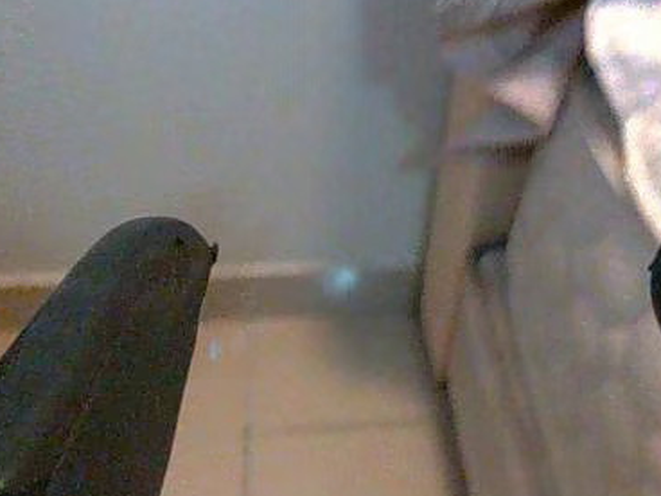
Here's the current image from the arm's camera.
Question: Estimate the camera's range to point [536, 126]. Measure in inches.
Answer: 21.1 inches.

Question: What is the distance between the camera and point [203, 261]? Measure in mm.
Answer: 106 millimeters.

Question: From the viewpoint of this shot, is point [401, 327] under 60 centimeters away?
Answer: No.

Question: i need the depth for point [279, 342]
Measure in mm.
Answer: 1021 millimeters.

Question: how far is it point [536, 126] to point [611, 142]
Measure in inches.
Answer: 3.5 inches.

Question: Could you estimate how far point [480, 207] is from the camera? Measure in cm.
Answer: 71.8 centimeters.

